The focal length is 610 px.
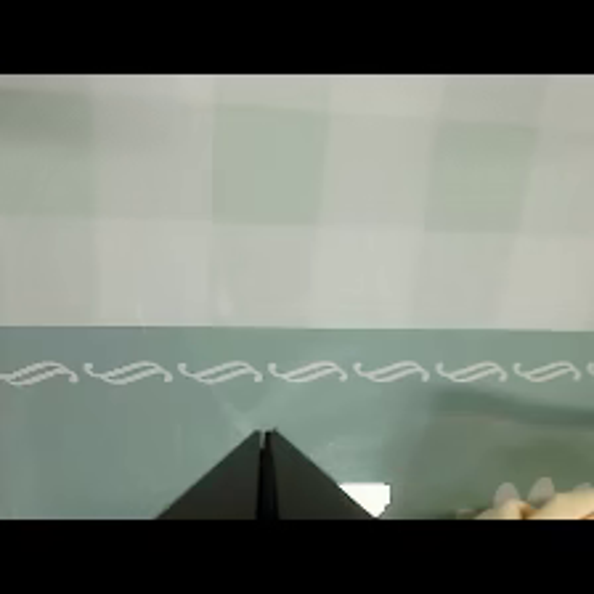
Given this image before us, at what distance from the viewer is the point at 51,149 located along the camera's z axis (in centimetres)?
21.6

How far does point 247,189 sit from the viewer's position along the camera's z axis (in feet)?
0.761

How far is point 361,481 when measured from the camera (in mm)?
288

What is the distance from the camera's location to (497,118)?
9.38 inches

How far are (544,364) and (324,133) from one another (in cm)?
15.1

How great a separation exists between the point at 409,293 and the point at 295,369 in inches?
2.30

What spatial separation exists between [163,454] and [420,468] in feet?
0.402

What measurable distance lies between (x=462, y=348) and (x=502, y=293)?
3.0cm

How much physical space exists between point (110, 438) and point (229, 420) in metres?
0.051

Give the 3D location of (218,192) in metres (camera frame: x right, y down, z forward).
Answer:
(-0.015, -0.052, 0.231)

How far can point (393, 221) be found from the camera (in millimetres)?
246

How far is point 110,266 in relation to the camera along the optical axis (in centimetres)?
23.3

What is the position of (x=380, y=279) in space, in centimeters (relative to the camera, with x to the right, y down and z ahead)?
(5.1, -2.1, 25.4)

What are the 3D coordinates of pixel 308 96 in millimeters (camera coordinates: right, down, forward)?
(19, -86, 225)

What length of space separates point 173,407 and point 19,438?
0.064 metres

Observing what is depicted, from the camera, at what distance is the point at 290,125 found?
0.227m

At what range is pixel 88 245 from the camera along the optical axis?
0.752 feet

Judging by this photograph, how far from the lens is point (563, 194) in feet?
0.835
